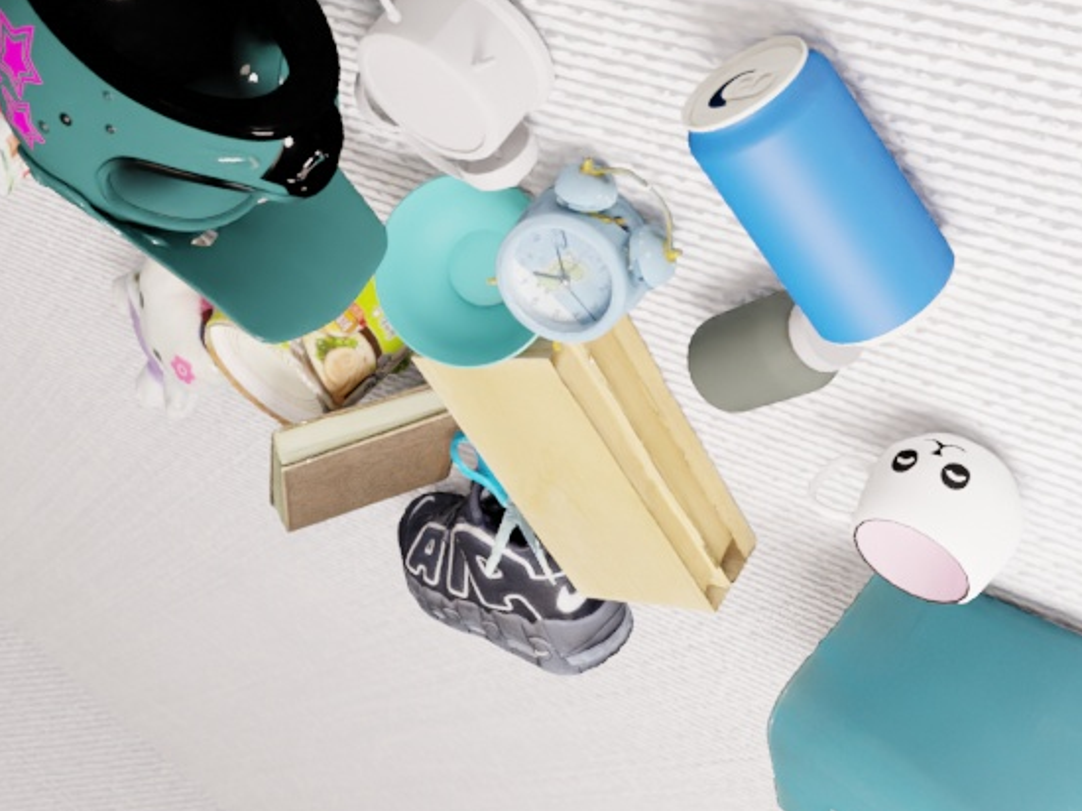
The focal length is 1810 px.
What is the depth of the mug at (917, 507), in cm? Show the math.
Edge pixels: (812, 503), (1023, 503)
Physical span ≈ 12.0 cm
Span in the image = 1023 - 812 = 211 px
Depth = focal length × physical span / span in the image = 1810 × 12.0 / 211 = 102.9 cm
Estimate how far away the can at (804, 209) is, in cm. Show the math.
Edge pixels: (727, 60), (909, 322)
Physical span ≈ 15.6 cm
Span in the image = √((909 - 727)² + (322 - 60)²) = 319 px
Depth = focal length × physical span / span in the image = 1810 × 15.6 / 319 = 88.5 cm
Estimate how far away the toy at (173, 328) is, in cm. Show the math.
Edge pixels: (146, 256), (176, 419)
Physical span ≈ 13.4 cm
Span in the image = √((176 - 146)² + (419 - 256)²) = 166 px
Depth = focal length × physical span / span in the image = 1810 × 13.4 / 166 = 146.1 cm
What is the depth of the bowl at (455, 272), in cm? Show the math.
Edge pixels: (452, 177), (452, 366)
Physical span ≈ 11.9 cm
Span in the image = 366 - 177 = 189 px
Depth = focal length × physical span / span in the image = 1810 × 11.9 / 189 = 114.0 cm
